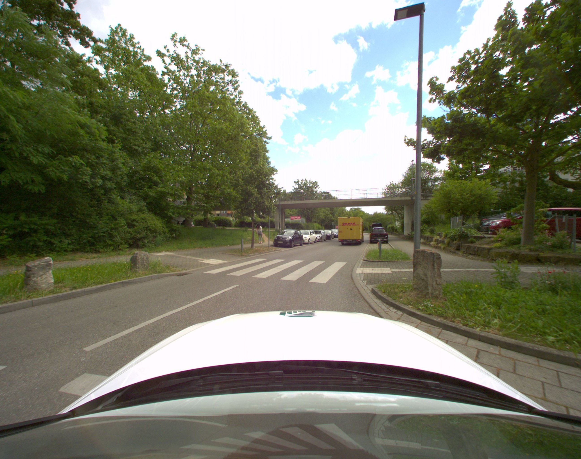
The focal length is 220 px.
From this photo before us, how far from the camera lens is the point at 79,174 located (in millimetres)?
8565

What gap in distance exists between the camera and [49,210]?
28.8ft

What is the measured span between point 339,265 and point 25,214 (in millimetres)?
12089

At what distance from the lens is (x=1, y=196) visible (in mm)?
10235

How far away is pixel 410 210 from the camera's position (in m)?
30.0

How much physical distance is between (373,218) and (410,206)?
102 ft

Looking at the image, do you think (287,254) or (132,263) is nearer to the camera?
(132,263)

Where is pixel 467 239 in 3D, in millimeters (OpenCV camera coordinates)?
(8738, 573, 10991)

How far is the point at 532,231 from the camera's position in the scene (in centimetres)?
754

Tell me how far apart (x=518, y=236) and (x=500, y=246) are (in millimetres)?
670

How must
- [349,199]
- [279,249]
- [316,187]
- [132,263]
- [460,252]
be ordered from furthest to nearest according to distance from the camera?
1. [316,187]
2. [349,199]
3. [279,249]
4. [460,252]
5. [132,263]

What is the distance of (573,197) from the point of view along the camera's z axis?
19.9 meters

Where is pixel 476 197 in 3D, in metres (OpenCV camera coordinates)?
(13.16, -2.18, 15.73)

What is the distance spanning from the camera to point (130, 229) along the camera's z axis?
11078mm

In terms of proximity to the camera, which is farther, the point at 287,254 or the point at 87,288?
the point at 287,254

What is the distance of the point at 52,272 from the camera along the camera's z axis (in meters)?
5.02

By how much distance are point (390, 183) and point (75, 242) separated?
38999mm

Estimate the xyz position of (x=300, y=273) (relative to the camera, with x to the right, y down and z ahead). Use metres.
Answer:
(0.20, 1.48, 7.13)

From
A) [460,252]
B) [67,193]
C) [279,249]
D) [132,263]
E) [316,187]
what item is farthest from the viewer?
[316,187]

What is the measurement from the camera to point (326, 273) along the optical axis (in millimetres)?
7144

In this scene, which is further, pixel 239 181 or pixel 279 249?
pixel 279 249

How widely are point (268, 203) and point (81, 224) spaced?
907 centimetres

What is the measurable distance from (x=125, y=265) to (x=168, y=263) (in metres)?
1.88
